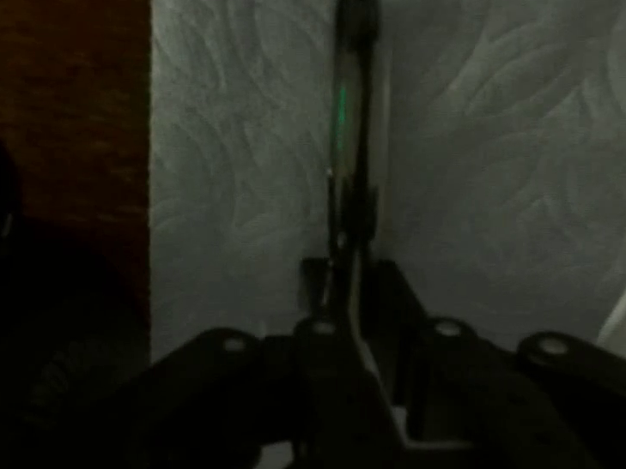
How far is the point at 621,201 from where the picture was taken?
16.0 cm

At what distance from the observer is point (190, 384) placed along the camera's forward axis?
106 millimetres

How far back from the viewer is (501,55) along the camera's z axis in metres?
0.146

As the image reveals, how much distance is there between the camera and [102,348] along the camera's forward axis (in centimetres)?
15.7

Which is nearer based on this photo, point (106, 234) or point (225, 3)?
point (225, 3)

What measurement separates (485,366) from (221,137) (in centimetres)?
8.4

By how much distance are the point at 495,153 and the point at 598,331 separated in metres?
0.059

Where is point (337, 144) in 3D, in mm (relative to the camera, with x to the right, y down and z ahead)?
(6, -22, 155)

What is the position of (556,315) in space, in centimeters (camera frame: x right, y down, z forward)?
(6.3, 2.2, 17.6)

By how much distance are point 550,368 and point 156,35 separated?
0.111m

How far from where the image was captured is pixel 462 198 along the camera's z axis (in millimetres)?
162

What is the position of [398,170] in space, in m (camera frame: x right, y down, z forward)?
(0.021, -0.016, 0.160)

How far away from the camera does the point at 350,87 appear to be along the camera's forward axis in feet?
0.489

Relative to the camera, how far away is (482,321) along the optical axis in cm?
17.9

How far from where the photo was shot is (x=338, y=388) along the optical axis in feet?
0.334

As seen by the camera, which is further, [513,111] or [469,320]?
[469,320]

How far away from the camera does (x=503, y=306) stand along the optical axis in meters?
0.176

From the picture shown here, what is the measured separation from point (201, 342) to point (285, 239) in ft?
0.186

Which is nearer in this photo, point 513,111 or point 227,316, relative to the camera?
point 513,111

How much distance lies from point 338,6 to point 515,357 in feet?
0.273

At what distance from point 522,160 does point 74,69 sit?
0.367 feet
